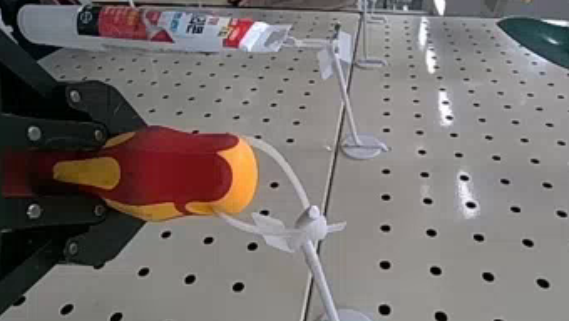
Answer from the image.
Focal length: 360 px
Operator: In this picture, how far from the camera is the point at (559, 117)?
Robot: 32.0 cm
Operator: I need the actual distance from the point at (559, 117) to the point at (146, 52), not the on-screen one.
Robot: 47.4 cm
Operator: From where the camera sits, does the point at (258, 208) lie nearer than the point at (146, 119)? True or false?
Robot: True
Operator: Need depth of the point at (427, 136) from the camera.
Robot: 30.8 cm
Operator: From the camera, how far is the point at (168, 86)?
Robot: 40.6 cm
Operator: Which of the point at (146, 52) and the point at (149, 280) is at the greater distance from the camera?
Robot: The point at (146, 52)
